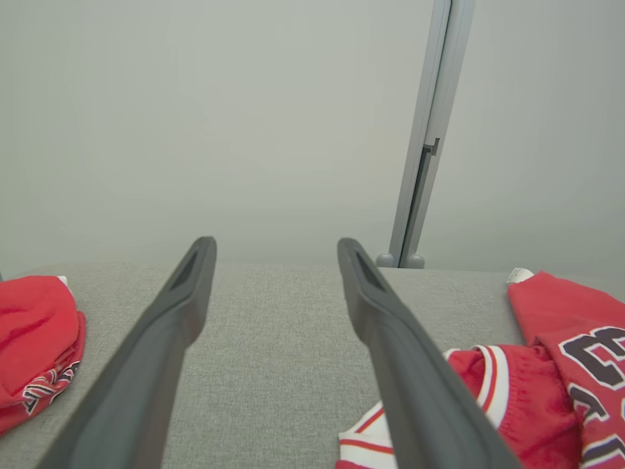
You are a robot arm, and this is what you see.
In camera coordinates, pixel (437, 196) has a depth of 69 centimeters.
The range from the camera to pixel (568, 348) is 24 centimeters.
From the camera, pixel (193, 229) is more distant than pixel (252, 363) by 43 centimeters.
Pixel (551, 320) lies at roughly 32 centimeters from the camera.
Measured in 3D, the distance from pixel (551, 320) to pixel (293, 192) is 47 centimeters.
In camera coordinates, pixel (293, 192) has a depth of 67 centimeters.
